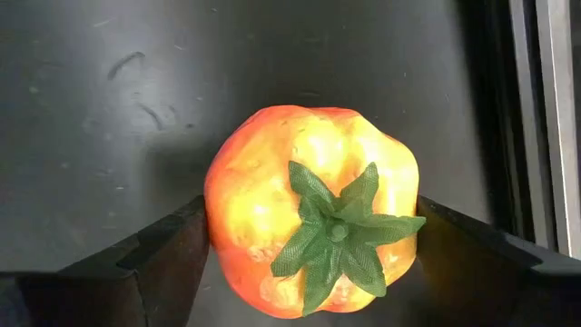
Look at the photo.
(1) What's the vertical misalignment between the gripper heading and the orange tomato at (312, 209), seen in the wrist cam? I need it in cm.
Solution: Up 1.3 cm
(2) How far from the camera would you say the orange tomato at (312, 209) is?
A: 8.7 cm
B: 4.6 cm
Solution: A
